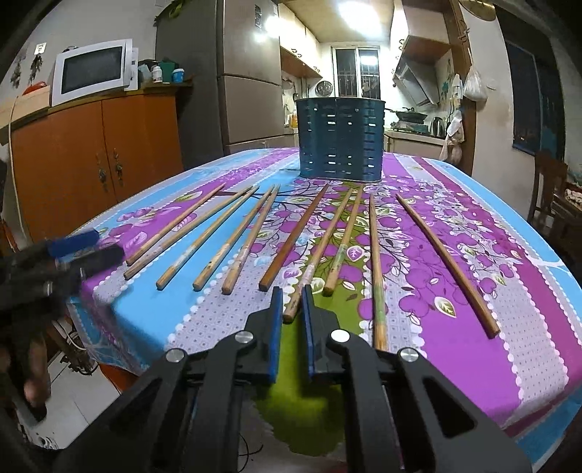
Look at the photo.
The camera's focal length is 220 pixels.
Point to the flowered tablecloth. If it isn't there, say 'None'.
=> <454, 254>
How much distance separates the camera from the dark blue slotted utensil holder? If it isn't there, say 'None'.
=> Approx. 0.322 meters
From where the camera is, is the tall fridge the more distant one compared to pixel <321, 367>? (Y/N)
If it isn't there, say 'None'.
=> Y
